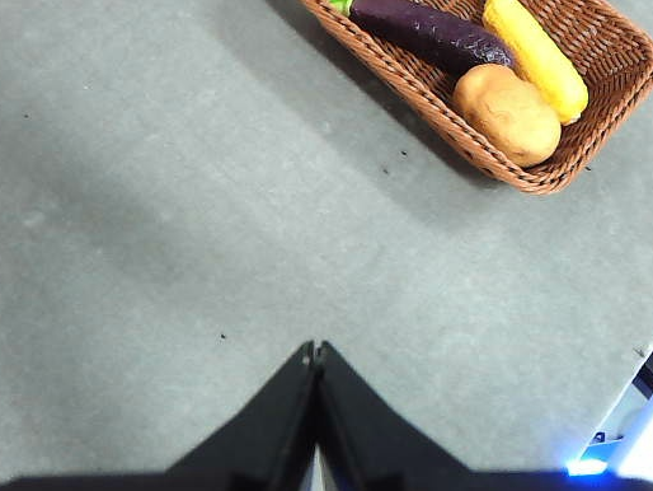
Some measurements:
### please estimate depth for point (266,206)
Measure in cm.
Approximately 46.7 cm.

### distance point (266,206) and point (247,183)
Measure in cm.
Approximately 2.5 cm.

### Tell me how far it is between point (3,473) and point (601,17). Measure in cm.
Approximately 57.7 cm.

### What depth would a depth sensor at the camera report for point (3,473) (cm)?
Approximately 38.6 cm.

